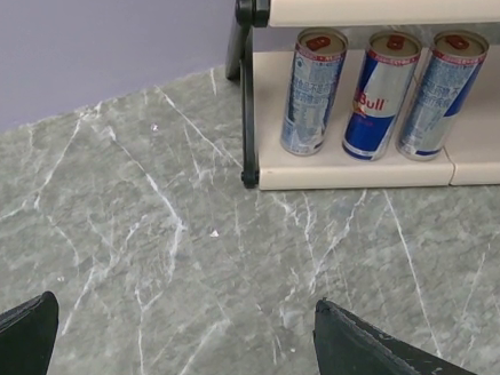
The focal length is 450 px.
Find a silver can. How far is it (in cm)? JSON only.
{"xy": [319, 55], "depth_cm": 43.5}
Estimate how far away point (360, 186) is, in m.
0.540
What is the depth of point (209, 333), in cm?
44.8
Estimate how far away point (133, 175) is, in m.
0.569
